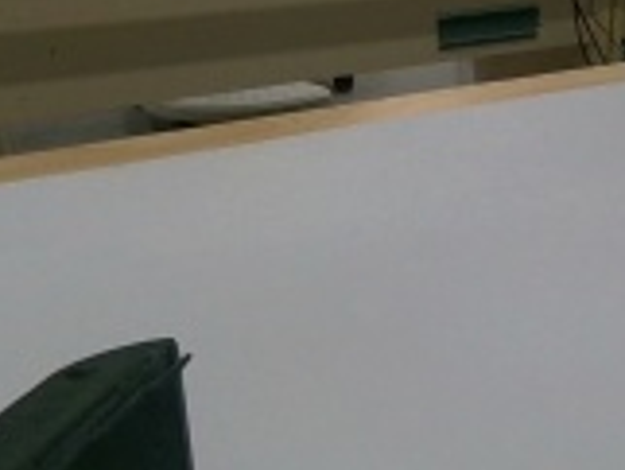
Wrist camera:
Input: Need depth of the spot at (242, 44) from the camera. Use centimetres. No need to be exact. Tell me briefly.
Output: The distance from the camera to the spot at (242, 44) is 150 centimetres.
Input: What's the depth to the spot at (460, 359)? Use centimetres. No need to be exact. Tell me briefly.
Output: The camera is separated from the spot at (460, 359) by 26 centimetres.
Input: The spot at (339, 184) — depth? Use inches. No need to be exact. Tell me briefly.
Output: Measured from the camera, the spot at (339, 184) is 15 inches away.
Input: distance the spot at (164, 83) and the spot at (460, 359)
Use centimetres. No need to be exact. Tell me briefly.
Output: From the spot at (164, 83) to the spot at (460, 359) it is 130 centimetres.
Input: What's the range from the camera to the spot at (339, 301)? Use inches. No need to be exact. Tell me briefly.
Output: Seen from the camera, the spot at (339, 301) lies at a depth of 12 inches.
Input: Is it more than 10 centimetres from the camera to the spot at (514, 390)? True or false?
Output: true
